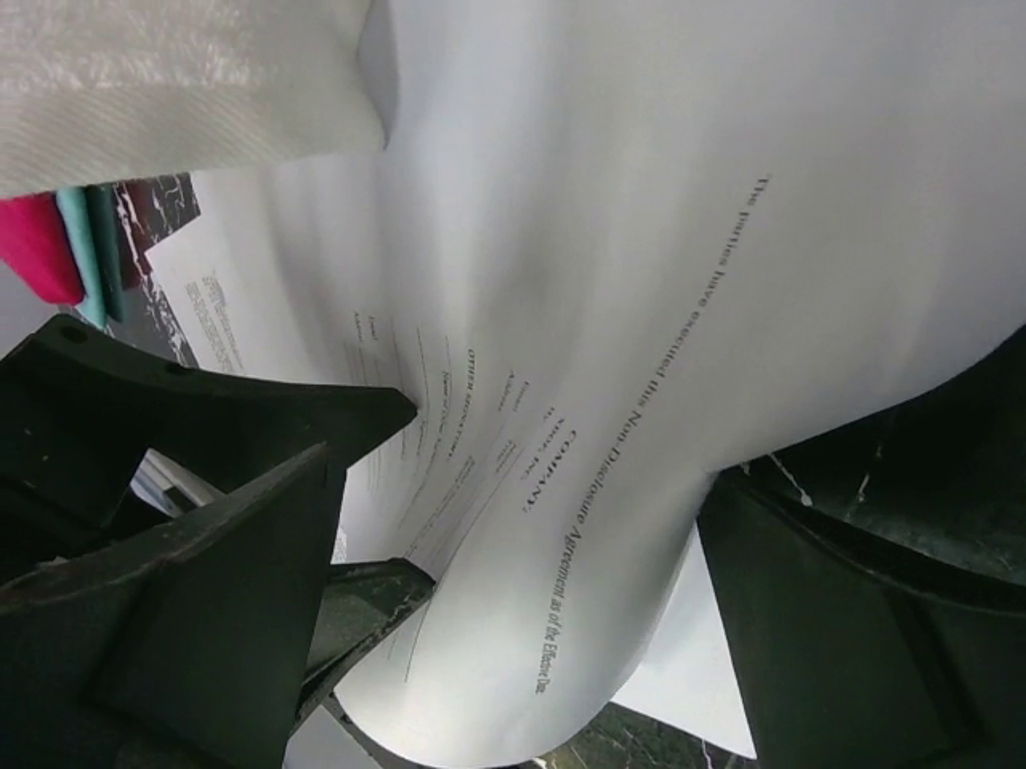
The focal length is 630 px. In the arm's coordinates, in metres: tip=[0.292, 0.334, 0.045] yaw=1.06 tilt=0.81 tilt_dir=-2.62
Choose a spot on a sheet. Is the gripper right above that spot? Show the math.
Sheet: at (658, 241)
Where the gripper would land: (550, 448)
Gap right in the picture ~ 0.019 m
Gap up in the picture ~ 0.053 m
Picture right, in the arm's axes = (cos(yaw), sin(yaw)) = (cos(1.06), sin(1.06)) = (0.489, 0.872)
Picture up, in the arm's axes = (-sin(yaw), cos(yaw)) = (-0.872, 0.489)
Move = gap right * picture right + gap up * picture up = 0.019 * (0.489, 0.872) + 0.053 * (-0.872, 0.489) = (-0.037, 0.042) m
New position = tip + move = (0.292, 0.334) + (-0.037, 0.042) = (0.255, 0.376) m
Distance to move = sqrt((-0.037)**2 + 0.042**2) = 0.056 m
Lined up (within 0.02 m)? 0.056 >= 0.02, so no
